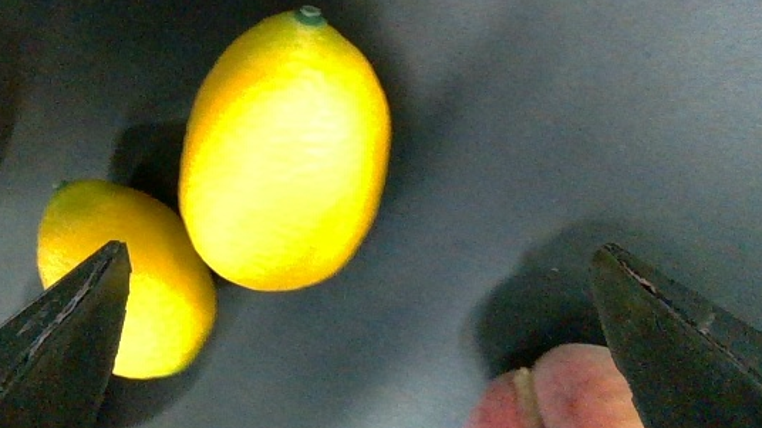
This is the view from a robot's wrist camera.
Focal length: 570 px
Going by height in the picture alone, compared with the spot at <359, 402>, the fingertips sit higher.
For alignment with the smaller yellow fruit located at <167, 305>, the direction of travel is left.
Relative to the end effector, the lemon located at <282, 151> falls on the left.
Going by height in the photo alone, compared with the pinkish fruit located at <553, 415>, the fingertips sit higher.
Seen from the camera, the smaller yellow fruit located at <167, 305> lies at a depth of 7.7 inches.
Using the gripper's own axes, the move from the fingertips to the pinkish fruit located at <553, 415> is 2.5 inches right, 3.3 inches down and 1.0 inches forward.
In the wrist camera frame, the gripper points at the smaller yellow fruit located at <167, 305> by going down.
